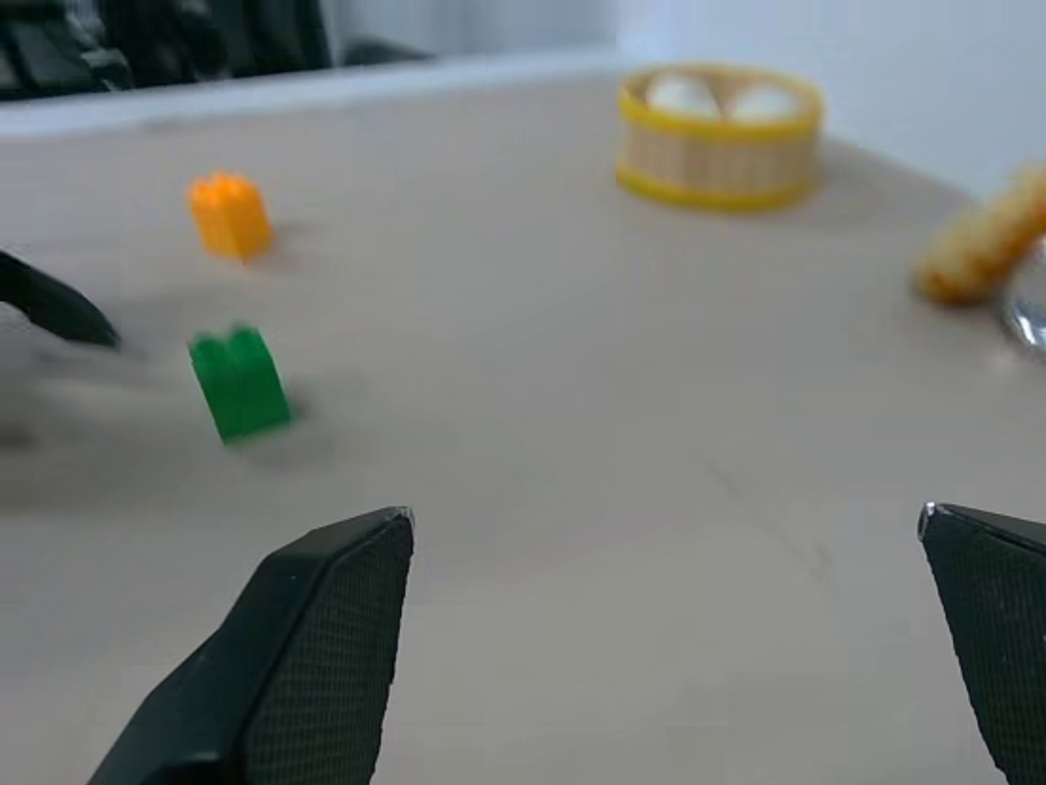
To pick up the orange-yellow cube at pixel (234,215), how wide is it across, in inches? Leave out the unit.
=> 1.7
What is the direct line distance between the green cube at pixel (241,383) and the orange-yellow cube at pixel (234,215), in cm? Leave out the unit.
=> 19.2
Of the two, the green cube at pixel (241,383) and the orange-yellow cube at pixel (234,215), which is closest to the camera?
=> green cube
